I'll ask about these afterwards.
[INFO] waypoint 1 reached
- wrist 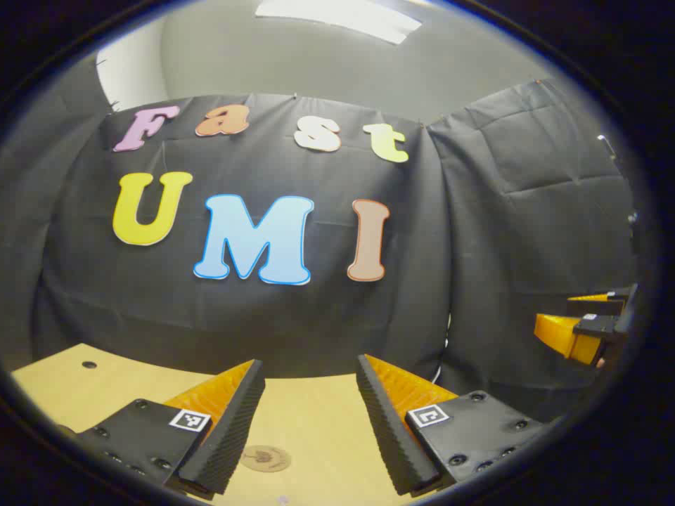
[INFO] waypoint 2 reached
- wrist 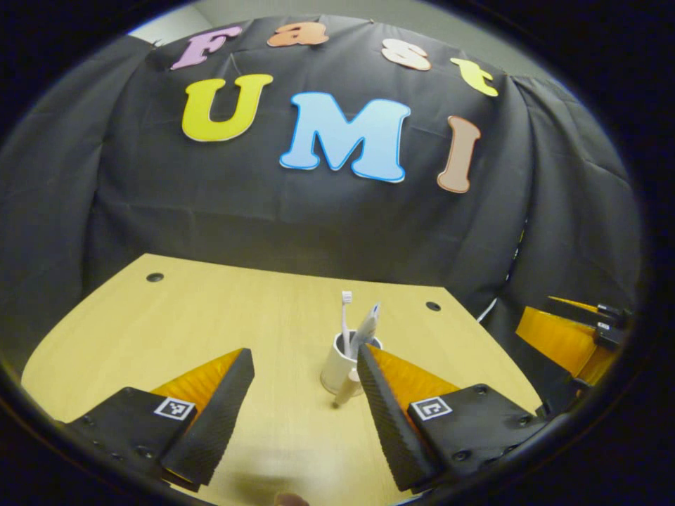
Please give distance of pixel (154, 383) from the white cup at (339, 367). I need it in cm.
Around 32.8 cm, point to point.

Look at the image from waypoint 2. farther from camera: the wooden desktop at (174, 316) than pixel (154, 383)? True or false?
true

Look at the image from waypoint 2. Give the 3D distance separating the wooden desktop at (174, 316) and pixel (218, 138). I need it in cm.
approx 63.0 cm

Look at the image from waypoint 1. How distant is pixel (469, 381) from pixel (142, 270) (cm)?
I get 155.9 cm.

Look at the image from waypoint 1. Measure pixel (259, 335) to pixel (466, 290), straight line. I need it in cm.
Best guess: 90.1 cm.

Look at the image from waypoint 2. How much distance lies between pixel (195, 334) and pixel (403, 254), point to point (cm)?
I get 71.4 cm.

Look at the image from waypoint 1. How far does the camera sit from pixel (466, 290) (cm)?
It's roughly 90.3 cm from the lens.

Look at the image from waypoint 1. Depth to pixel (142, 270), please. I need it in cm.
That's 60.1 cm.

